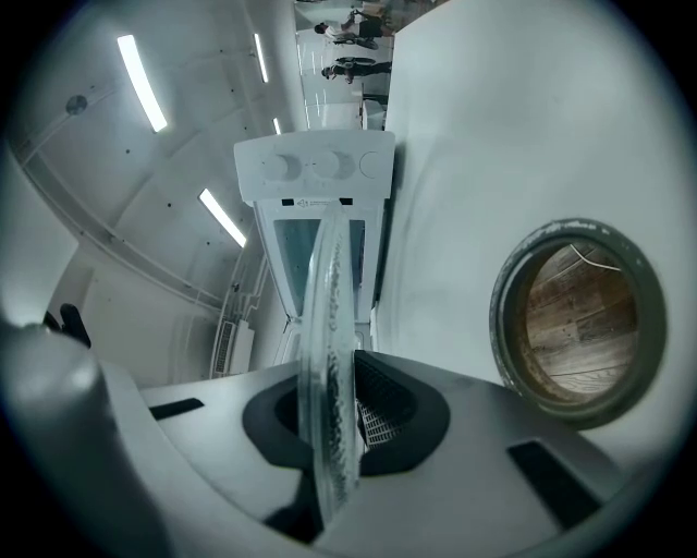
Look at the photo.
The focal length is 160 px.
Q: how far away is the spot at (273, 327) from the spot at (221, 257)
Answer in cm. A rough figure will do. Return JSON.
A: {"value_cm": 190}
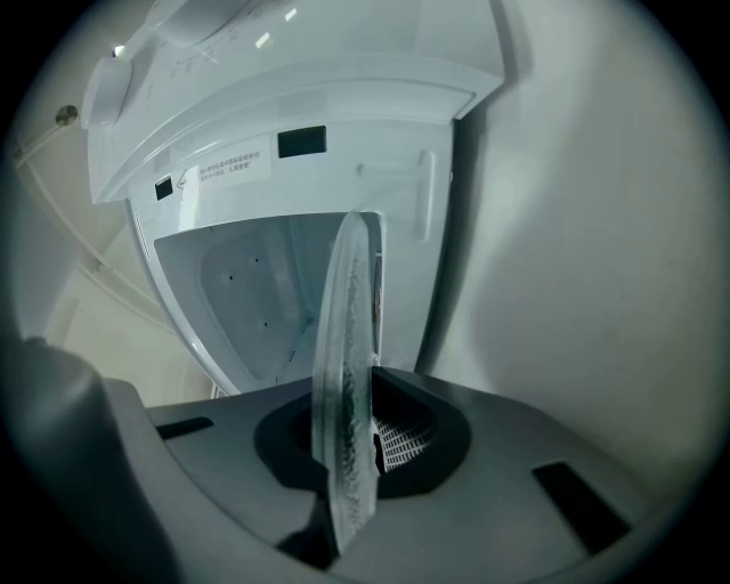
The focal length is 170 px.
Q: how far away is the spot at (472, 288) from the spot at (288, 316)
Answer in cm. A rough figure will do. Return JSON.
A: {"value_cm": 36}
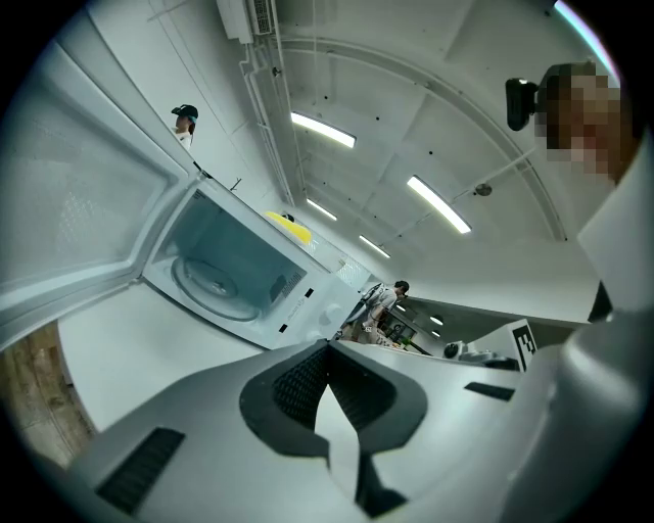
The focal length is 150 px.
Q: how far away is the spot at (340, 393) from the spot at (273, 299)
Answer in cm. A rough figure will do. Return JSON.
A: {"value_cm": 35}
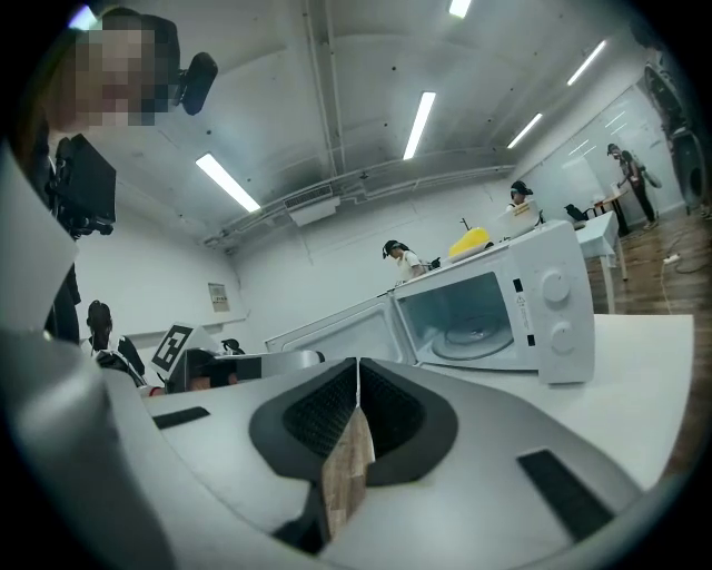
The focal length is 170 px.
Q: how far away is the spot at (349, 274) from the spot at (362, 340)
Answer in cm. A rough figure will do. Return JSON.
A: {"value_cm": 312}
